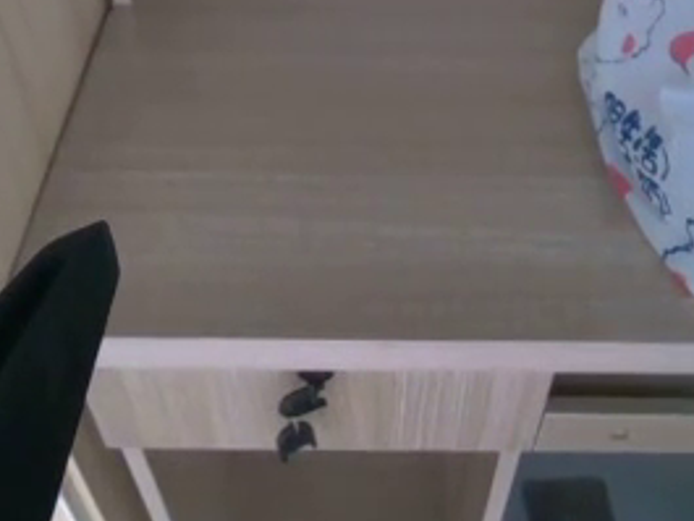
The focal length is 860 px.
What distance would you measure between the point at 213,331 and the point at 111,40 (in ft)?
0.901

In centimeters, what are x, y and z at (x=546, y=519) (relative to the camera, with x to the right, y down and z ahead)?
(25.8, 33.9, 109.9)

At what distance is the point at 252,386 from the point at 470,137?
0.213m

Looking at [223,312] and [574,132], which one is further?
[574,132]

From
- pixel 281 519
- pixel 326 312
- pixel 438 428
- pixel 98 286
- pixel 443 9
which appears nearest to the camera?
pixel 98 286

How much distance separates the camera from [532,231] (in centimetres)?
50.6

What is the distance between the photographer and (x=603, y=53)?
1.783 feet

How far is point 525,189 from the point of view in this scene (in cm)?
53.0

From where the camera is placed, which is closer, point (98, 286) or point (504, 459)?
point (98, 286)

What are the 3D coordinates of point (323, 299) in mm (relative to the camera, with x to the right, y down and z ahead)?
(-13, 24, 476)

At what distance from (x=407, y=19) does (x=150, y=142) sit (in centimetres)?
21.8

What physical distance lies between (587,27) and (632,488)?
2.324 feet

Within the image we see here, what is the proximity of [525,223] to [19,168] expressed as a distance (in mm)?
295

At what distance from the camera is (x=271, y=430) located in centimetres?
54.3

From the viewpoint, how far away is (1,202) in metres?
0.473

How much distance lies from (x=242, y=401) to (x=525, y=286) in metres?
0.179

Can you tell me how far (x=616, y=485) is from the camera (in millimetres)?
1127

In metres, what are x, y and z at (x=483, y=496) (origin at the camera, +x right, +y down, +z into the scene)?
(0.107, 0.187, 0.668)

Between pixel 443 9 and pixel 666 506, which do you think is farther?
pixel 666 506

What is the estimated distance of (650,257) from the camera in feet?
1.617

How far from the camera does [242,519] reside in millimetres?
967

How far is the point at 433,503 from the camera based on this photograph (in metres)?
0.979

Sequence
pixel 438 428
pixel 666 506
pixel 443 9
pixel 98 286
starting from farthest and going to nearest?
1. pixel 666 506
2. pixel 443 9
3. pixel 438 428
4. pixel 98 286
